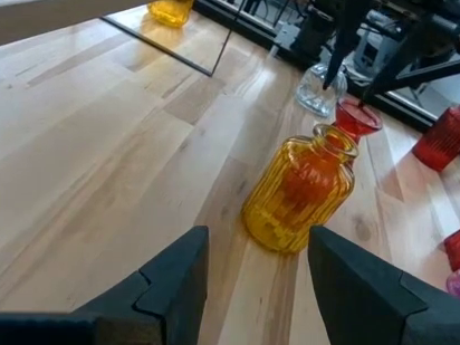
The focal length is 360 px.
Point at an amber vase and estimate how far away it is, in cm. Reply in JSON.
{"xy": [304, 187], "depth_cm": 24.9}
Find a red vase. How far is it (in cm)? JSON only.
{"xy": [458, 126], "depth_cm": 53.5}
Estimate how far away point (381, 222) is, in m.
0.385
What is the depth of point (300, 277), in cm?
27.5
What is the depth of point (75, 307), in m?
0.189
